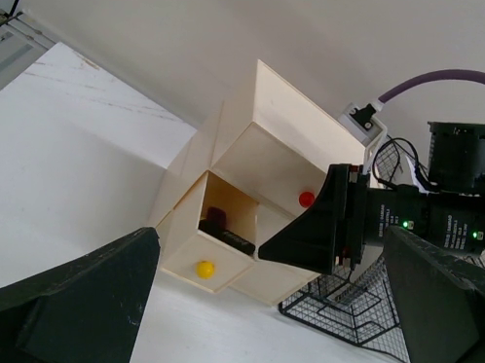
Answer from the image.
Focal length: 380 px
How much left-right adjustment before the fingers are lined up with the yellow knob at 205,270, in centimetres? left by 7.2 cm
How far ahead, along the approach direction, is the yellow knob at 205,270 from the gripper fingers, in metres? approximately 0.101 m
